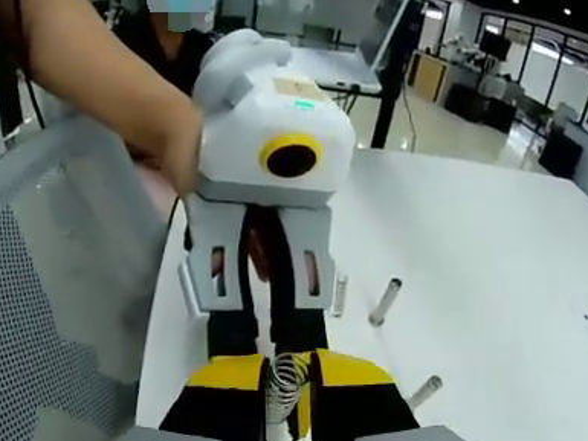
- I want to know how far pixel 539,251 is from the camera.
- 459 millimetres.
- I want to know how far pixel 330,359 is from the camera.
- 102 millimetres.
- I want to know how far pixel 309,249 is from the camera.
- 176 millimetres.
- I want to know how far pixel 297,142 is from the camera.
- 137 millimetres.
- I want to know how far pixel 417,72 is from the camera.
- 4585 millimetres.
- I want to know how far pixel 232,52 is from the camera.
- 136 millimetres.
